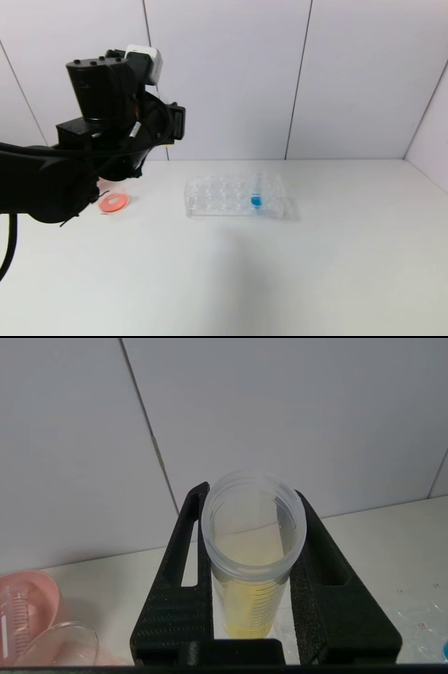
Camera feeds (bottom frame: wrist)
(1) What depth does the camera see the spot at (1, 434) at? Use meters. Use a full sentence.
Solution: The range from the camera to the spot at (1, 434) is 0.339m.
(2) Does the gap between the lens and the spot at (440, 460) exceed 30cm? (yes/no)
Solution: Yes.
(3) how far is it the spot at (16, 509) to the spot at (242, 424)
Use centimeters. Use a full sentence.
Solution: Taking depth into account, the spot at (16, 509) and the spot at (242, 424) are 33.0cm apart.
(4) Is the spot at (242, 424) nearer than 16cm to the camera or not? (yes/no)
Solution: No.
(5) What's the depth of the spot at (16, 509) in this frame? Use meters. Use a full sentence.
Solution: The spot at (16, 509) is at a depth of 0.412m.
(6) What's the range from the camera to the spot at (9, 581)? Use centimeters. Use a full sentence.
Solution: The distance between the lens and the spot at (9, 581) is 40.3cm.
